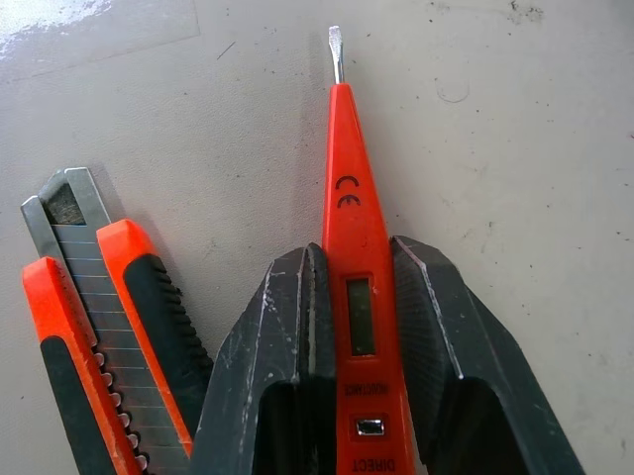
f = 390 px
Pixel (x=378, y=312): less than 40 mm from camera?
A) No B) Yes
A
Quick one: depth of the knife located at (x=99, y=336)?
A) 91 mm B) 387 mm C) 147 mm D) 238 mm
A
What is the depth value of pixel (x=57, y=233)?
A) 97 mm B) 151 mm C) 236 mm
A
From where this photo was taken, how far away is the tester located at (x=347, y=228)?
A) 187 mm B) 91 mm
B
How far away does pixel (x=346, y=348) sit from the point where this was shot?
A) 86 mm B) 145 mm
A
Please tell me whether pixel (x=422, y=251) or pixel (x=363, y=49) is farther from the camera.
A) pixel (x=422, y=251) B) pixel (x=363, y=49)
B
